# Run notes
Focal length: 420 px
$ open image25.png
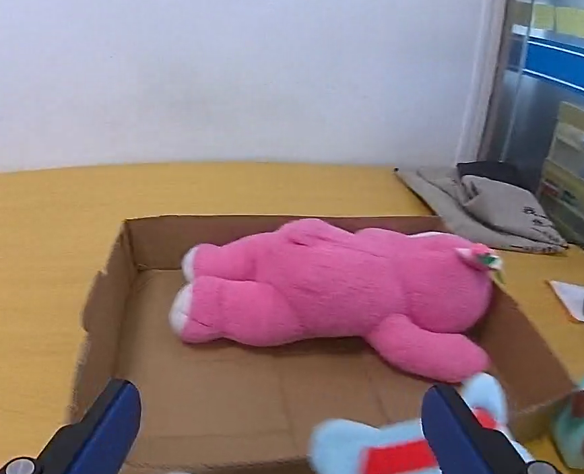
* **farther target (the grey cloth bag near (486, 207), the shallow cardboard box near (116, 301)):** The grey cloth bag.
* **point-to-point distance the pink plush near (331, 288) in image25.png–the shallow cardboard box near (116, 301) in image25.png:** 23.3 centimeters.
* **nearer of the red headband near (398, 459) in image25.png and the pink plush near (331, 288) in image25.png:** The red headband.
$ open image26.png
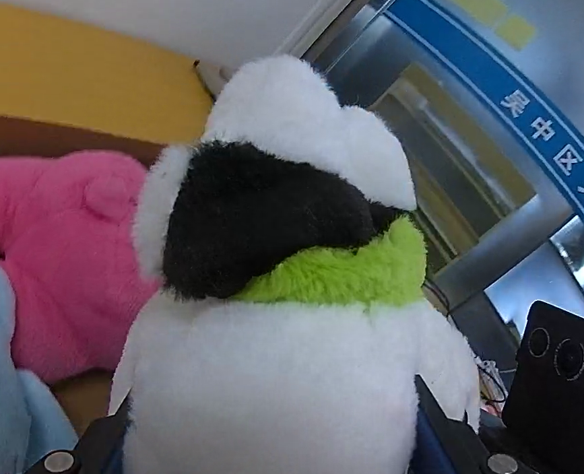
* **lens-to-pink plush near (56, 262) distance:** 18.5 centimeters.
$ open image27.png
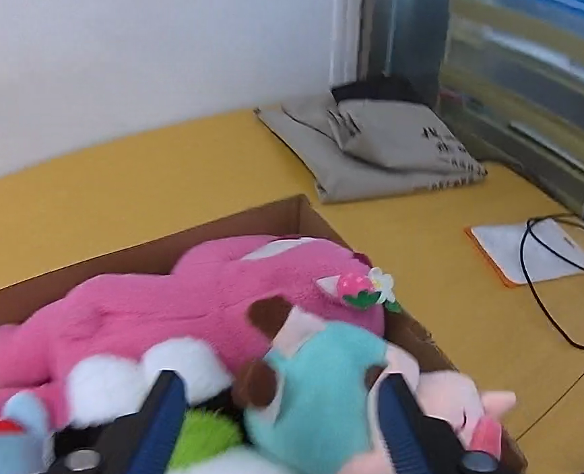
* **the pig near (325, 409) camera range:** 20.4 centimeters.
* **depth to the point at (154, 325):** 26.8 centimeters.
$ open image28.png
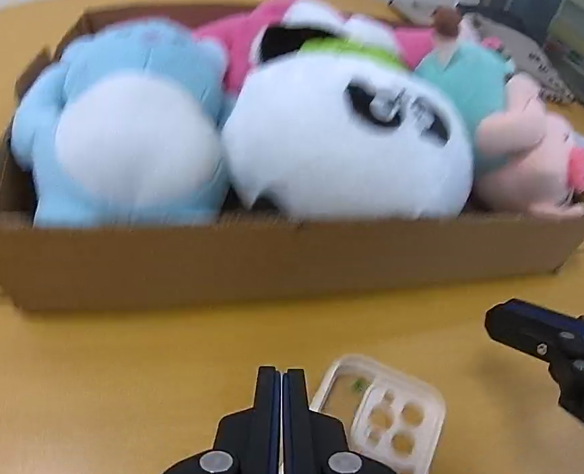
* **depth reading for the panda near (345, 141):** 20.2 centimeters.
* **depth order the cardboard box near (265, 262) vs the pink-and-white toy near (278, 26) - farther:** The pink-and-white toy.
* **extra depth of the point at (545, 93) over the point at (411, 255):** 38.7 centimeters.
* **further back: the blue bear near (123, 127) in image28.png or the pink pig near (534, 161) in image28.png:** The pink pig.
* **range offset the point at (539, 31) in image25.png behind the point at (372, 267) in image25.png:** 43.6 centimeters.
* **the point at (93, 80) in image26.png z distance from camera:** 49.4 centimeters.
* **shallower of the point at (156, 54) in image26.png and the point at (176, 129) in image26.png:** The point at (176, 129) in image26.png.
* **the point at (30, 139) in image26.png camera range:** 23.5 centimeters.
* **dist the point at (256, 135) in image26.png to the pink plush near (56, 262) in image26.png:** 14.1 centimeters.
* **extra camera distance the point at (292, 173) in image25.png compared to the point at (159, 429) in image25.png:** 61.7 centimeters.
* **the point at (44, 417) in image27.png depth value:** 23.6 centimeters.
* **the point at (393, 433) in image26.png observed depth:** 8.9 centimeters.
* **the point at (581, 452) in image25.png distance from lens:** 27.9 centimeters.
